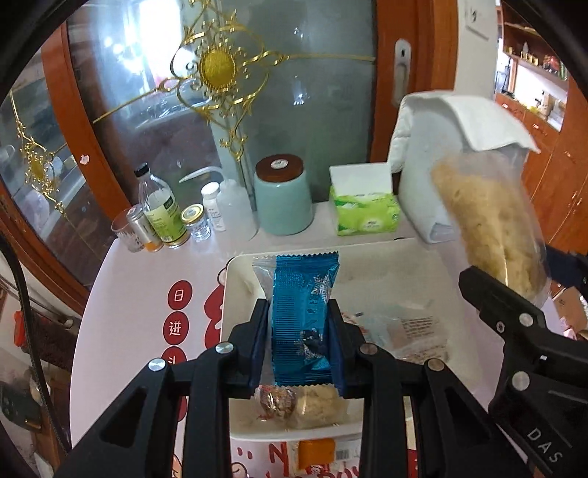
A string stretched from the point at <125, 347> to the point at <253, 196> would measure 15.6 inches.
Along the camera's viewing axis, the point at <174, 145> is 15.1 inches out.
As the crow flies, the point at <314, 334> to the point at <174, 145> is 18.1 inches.
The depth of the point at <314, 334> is 3.8 inches.
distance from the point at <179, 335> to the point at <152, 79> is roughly 18.5 inches
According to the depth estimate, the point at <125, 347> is 12.2 inches from the camera.
